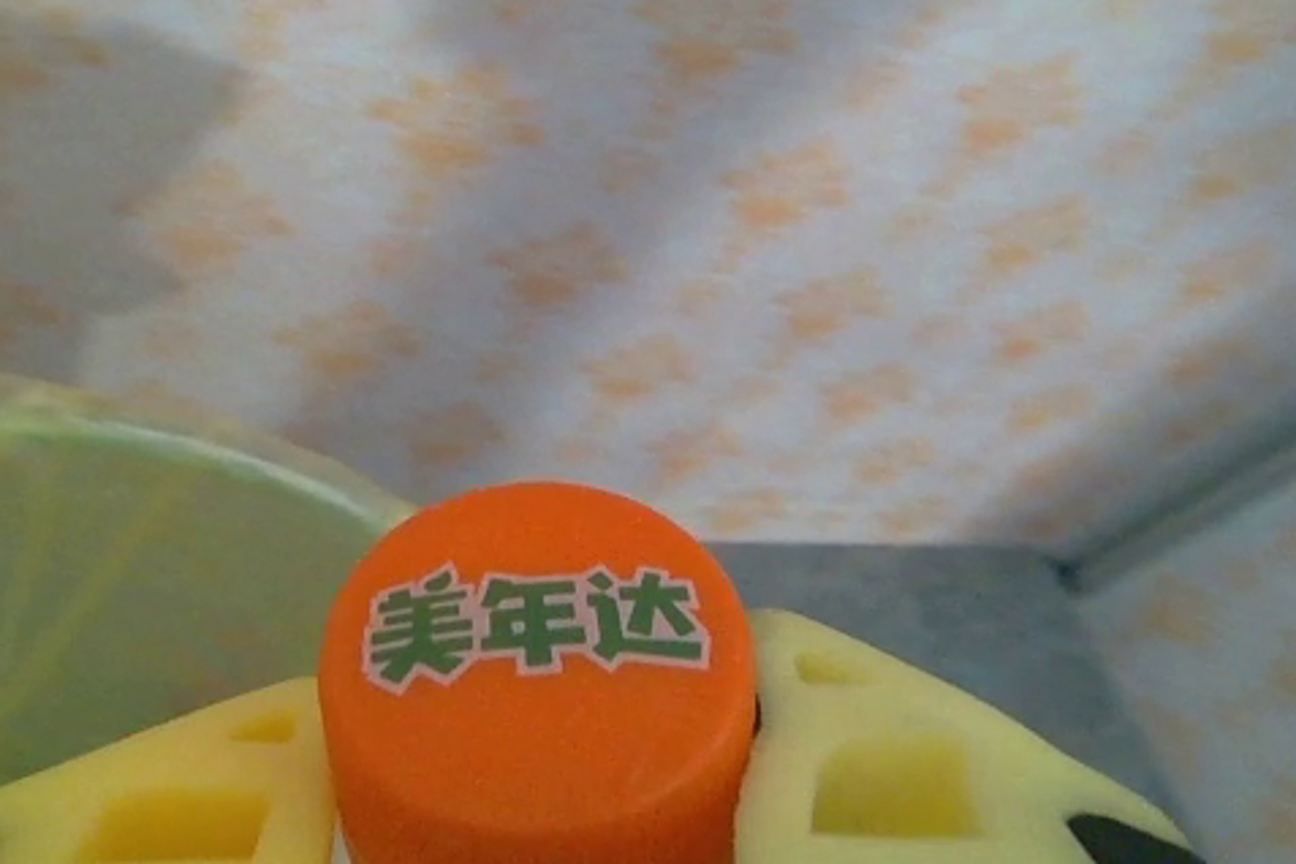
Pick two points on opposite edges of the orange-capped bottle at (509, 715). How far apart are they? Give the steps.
Real span ≈ 2.6 cm
Opposite edges: (324, 715), (753, 715)
Apparent span = 753 - 324 = 429 px
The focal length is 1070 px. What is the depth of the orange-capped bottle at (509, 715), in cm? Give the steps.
Distance = focal length × real span / apparent span = 1070 × 2.6 / 429 = 6.5 cm
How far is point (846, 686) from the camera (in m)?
0.075
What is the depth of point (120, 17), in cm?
30.7
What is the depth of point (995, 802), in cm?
6.2
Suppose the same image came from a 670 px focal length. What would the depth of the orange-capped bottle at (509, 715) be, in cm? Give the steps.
Distance = focal length × real span / apparent span = 670 × 2.6 / 429 = 4.1 cm
